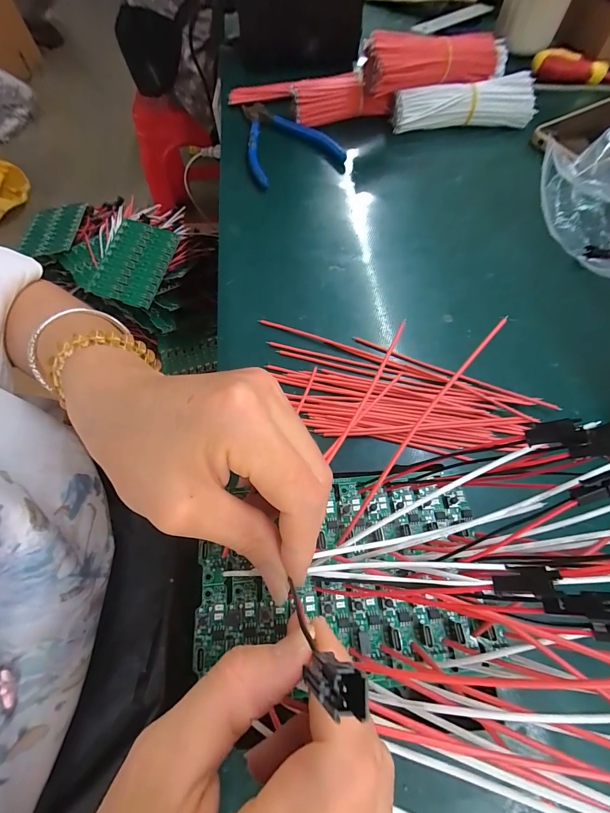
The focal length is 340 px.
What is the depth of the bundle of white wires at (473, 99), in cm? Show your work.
Edges: (393, 106), (535, 100)
Real size ≈ 15.2 cm
Apparent size = sqrt((535 - 393)^2 + (106 - 100)^2) = 142 px
Depth = focal length * real size / apparent size = 340 * 15.2 / 142 = 36.4 cm
